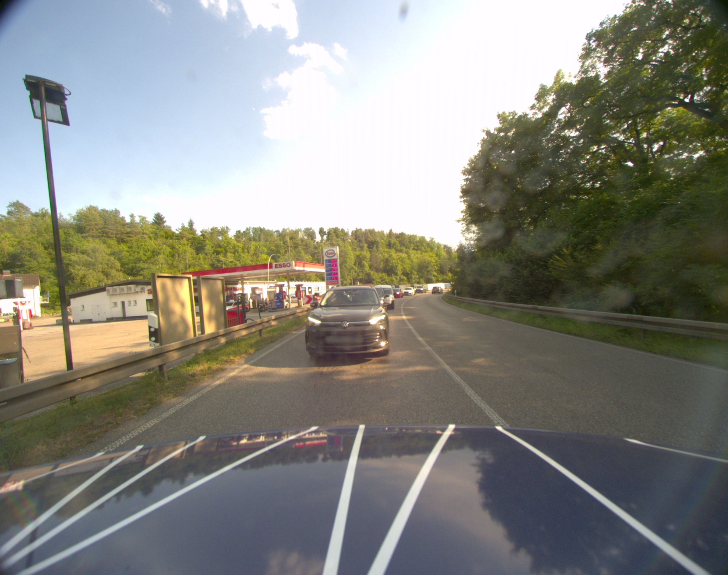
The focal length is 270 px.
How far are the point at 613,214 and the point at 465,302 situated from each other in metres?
10.7

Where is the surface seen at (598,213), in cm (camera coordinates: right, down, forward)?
(1628, -511, 1864)

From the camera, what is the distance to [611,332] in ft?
23.8

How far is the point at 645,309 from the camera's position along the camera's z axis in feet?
28.1

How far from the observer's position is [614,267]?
10.4 metres

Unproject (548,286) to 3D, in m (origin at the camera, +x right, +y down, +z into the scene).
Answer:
(9.56, -0.03, 13.86)

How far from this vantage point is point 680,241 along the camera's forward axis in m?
6.91

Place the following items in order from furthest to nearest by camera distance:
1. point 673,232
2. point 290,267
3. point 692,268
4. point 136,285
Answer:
point 136,285 > point 290,267 > point 673,232 > point 692,268

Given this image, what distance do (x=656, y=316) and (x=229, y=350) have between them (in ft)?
40.8

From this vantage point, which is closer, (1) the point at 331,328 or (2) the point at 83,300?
(1) the point at 331,328

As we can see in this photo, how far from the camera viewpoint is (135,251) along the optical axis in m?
76.6

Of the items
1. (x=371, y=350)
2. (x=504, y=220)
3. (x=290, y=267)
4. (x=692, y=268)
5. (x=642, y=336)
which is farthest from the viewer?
(x=290, y=267)

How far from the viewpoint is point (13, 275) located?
2110 inches

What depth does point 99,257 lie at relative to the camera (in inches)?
2491

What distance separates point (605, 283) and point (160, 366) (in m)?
14.3

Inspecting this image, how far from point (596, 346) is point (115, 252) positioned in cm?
10393

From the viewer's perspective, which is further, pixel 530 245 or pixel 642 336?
pixel 530 245

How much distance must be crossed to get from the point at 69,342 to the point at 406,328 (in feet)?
66.7

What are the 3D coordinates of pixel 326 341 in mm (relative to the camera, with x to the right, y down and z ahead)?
(-741, 1062, 5170)

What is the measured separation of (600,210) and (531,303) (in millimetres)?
7515

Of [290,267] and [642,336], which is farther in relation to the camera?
[290,267]

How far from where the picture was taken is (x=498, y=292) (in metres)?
17.0

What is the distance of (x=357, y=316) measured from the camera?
18.5 feet
